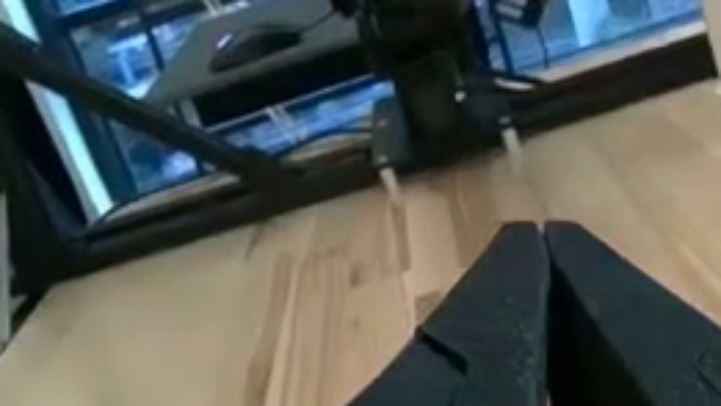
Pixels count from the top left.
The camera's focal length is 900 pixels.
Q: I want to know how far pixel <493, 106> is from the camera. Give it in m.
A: 0.767
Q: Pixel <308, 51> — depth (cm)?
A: 110.9
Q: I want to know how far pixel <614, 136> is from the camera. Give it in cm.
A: 69.3
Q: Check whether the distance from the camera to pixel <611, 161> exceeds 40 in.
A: No.
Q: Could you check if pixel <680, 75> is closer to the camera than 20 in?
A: No.
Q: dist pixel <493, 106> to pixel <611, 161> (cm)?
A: 14.7
